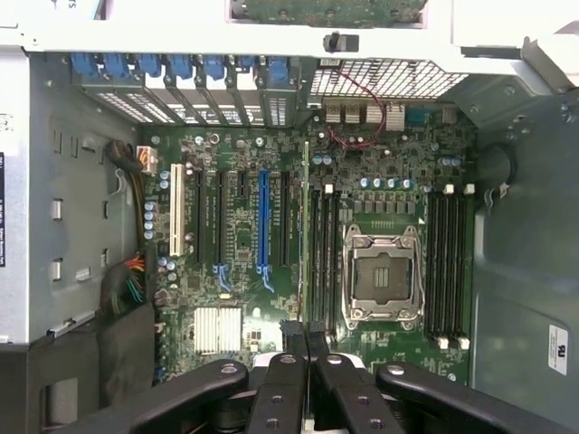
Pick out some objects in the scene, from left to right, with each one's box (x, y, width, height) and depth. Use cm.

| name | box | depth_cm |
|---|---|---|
| green computer motherboard | [141, 108, 334, 275] | 34.5 |
| white expansion slot | [169, 164, 16, 92] | 33.2 |
| black memory slot | [193, 171, 13, 93] | 33.9 |
| black memory slot | [214, 171, 13, 93] | 34.0 |
| blue expansion slot | [256, 170, 18, 123] | 33.7 |
| black memory slot | [279, 172, 11, 95] | 34.3 |
| black memory slot | [308, 190, 11, 130] | 34.4 |
| black memory slot | [316, 195, 15, 127] | 34.5 |
| black memory slot | [327, 192, 13, 144] | 34.7 |
| silver CPU socket | [342, 224, 82, 106] | 34.6 |
| black memory slot | [425, 193, 14, 145] | 34.8 |
| black memory slot | [432, 196, 12, 141] | 34.8 |
| black memory slot | [439, 195, 11, 142] | 34.7 |
| black memory slot | [444, 195, 16, 141] | 34.8 |
| black memory slot | [454, 197, 13, 140] | 34.8 |

